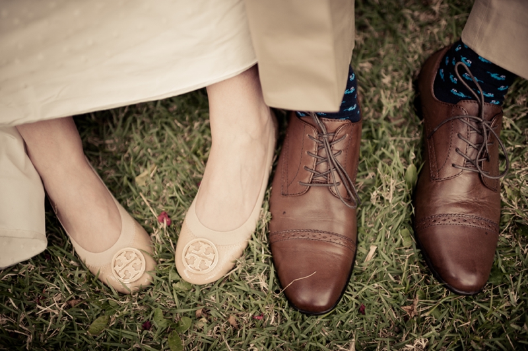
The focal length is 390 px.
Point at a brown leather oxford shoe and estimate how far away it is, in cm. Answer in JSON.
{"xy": [459, 186], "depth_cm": 45.3}
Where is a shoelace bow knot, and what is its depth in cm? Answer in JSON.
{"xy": [476, 128], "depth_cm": 45.6}
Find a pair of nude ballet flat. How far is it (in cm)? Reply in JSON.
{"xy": [191, 247], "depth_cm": 45.2}
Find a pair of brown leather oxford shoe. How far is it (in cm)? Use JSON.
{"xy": [435, 203], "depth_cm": 45.7}
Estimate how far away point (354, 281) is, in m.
0.463
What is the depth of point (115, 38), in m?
0.369
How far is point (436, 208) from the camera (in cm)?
45.5
